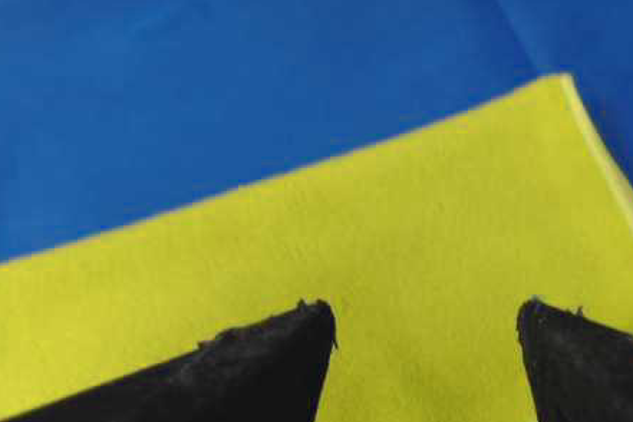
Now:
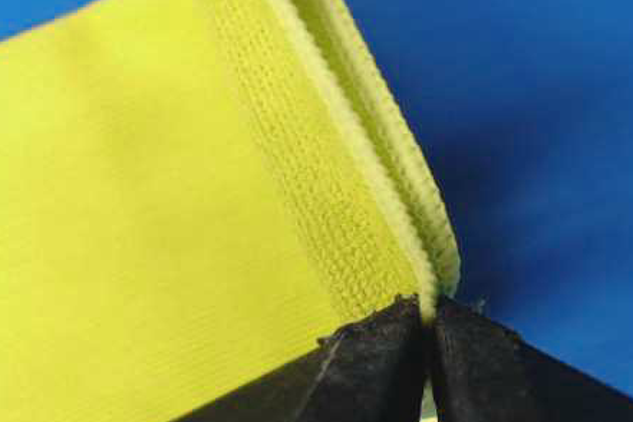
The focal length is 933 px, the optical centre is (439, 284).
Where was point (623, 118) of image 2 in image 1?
out of view
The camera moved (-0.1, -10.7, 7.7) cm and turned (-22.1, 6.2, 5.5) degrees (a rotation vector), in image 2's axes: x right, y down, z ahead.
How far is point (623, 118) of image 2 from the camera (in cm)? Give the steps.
In image 1: out of view, so can't triangulate
Estimated depth ≈ 25.5 cm
